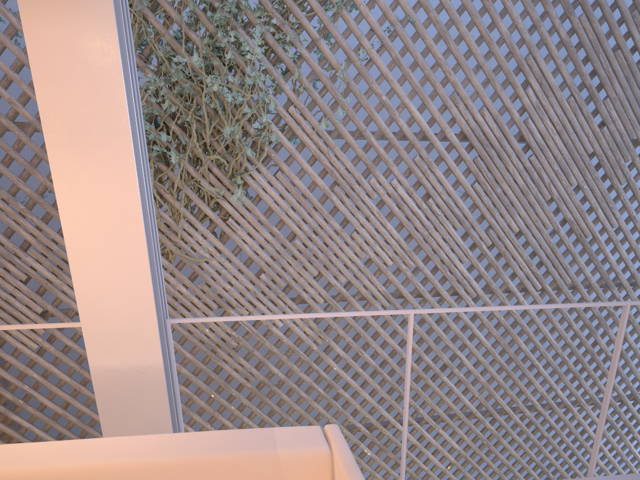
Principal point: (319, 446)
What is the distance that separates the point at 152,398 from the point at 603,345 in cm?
311

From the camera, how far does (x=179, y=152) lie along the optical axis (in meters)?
2.35

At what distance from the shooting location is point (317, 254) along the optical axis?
262 centimetres

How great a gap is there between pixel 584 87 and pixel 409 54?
134cm

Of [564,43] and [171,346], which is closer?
[171,346]

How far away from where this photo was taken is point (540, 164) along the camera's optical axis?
8.97 ft

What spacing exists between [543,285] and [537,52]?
3.69 feet

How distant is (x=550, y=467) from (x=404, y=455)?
2663 millimetres

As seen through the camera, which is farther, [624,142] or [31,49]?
[624,142]

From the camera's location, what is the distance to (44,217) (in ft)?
7.58

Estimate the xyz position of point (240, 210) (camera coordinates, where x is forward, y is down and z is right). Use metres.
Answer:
(2.45, -1.12, -0.38)

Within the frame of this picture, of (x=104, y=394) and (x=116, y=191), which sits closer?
(x=116, y=191)

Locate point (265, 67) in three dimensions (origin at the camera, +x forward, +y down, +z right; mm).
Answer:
(2042, -1507, -215)

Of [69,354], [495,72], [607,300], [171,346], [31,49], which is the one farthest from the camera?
[69,354]

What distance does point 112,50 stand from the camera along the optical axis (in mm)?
869

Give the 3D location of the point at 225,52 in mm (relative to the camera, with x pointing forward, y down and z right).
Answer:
(2222, -1705, -406)

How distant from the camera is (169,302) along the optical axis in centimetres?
252

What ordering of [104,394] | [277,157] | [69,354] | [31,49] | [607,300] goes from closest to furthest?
1. [31,49]
2. [104,394]
3. [277,157]
4. [607,300]
5. [69,354]

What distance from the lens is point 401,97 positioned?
244 centimetres

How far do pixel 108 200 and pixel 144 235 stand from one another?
0.08 meters

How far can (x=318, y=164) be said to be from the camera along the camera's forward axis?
3.65m

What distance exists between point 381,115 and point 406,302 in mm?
1649

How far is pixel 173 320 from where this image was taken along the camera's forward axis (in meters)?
1.15
